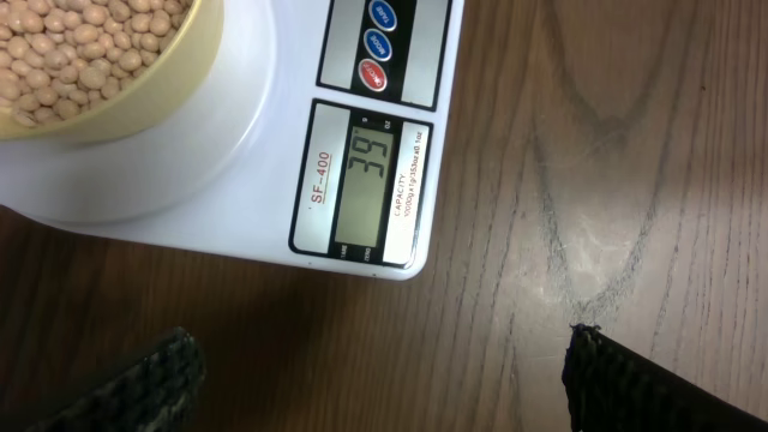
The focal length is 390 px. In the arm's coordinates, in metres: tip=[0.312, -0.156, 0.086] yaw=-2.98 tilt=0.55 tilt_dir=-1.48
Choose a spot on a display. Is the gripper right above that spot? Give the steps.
Display: pixel (366, 169)
Going straight down, the gripper lands at: (375, 302)
Gap right in the picture ≈ -0.005 m
Gap up in the picture ≈ 0.062 m
Picture right, in the arm's axes = (cos(yaw), sin(yaw)) = (cos(-2.98), sin(-2.98)) = (-0.987, -0.161)
Picture up, in the arm's axes = (-sin(yaw), cos(yaw)) = (0.161, -0.987)
Move = gap right * picture right + gap up * picture up = -0.005 * (-0.987, -0.161) + 0.062 * (0.161, -0.987) = (0.015, -0.060) m
Goal = tip + move = (0.312, -0.156) + (0.015, -0.060) = (0.327, -0.216) m
Distance to move = sqrt(0.015^2 + (-0.060)^2) = 0.062 m
Lined up (within 0.02 m)? 0.062 >= 0.02, so no
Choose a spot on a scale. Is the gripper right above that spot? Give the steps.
Scale: pixel (283, 174)
Going straight down, the gripper lands at: (375, 302)
Gap right in the picture ≈ -0.040 m
Gap up in the picture ≈ 0.057 m
Picture right, in the arm's axes = (cos(yaw), sin(yaw)) = (cos(-2.98), sin(-2.98)) = (-0.987, -0.161)
Picture up, in the arm's axes = (-sin(yaw), cos(yaw)) = (0.161, -0.987)
Move = gap right * picture right + gap up * picture up = -0.040 * (-0.987, -0.161) + 0.057 * (0.161, -0.987) = (0.049, -0.050) m
Goal = tip + move = (0.312, -0.156) + (0.049, -0.050) = (0.361, -0.206) m
Distance to move = sqrt(0.049^2 + (-0.050)^2) = 0.070 m
Lined up (within 0.02 m)? 0.070 >= 0.02, so no
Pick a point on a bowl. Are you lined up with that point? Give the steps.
Bowl: pixel (145, 103)
Going straight down, the gripper lands at: (375, 302)
Gap right in the picture ≈ -0.073 m
Gap up in the picture ≈ 0.070 m
Picture right, in the arm's axes = (cos(yaw), sin(yaw)) = (cos(-2.98), sin(-2.98)) = (-0.987, -0.161)
Picture up, in the arm's axes = (-sin(yaw), cos(yaw)) = (0.161, -0.987)
Move = gap right * picture right + gap up * picture up = -0.073 * (-0.987, -0.161) + 0.070 * (0.161, -0.987) = (0.083, -0.057) m
Goal = tip + move = (0.312, -0.156) + (0.083, -0.057) = (0.395, -0.213) m
Distance to move = sqrt(0.083^2 + (-0.057)^2) = 0.101 m
Lined up (within 0.02 m)? 0.101 >= 0.02, so no
